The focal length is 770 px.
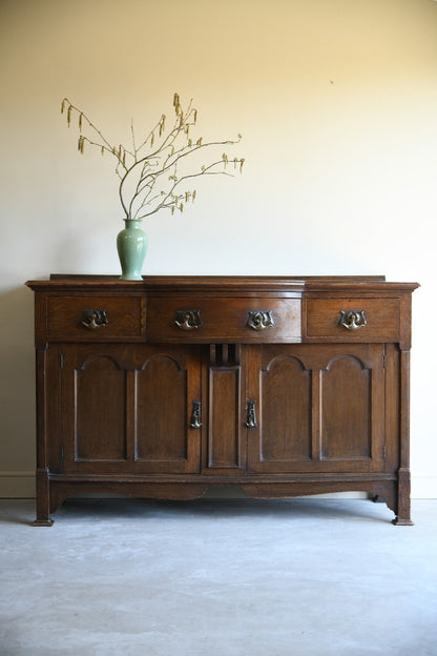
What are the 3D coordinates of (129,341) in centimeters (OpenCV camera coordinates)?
(-34, 5, 297)

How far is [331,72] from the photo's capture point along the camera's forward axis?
3475 millimetres

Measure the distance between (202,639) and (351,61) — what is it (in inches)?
102

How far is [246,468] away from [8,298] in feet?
4.41

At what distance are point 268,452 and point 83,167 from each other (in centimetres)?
153

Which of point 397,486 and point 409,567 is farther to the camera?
point 397,486

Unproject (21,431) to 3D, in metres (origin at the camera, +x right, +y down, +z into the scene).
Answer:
(-0.89, 0.47, 3.48)

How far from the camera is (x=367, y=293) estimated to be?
9.81 ft

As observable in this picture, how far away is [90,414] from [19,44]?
5.62 ft

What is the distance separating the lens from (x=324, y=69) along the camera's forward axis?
3.47 metres

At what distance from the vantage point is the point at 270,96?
347 centimetres

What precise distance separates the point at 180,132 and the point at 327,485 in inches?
66.1

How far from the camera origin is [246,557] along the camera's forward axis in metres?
2.62

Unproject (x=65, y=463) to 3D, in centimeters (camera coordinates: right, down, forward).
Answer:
(-60, 53, 300)

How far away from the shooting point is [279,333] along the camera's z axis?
9.59 feet

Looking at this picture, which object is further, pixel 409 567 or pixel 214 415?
pixel 214 415

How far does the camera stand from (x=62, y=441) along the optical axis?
9.86 feet

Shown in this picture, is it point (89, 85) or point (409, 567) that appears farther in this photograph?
point (89, 85)

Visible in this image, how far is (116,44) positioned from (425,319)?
6.13ft

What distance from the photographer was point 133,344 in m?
3.00

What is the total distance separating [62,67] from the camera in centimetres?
346
